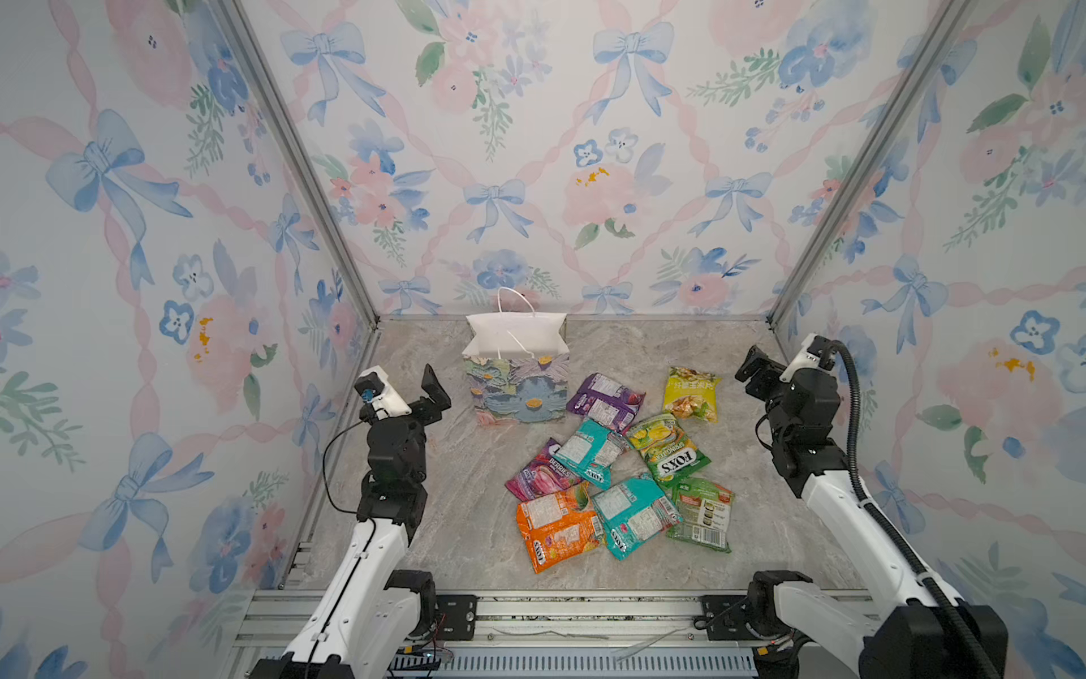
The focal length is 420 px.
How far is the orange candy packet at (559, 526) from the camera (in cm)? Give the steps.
Real span ≈ 15.1 cm
Endpoints: (523, 539), (595, 512)
Span in pixels = √((595 − 523)² + (539 − 512)²) = 77 px
Depth = focal length × real span / span in pixels = 420 × 15.1 / 77 = 82.4 cm
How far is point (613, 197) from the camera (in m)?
0.99
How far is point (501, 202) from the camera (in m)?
1.00
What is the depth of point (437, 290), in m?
1.20
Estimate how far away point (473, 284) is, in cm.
118.3
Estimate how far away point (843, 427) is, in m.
0.99
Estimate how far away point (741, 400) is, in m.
1.06
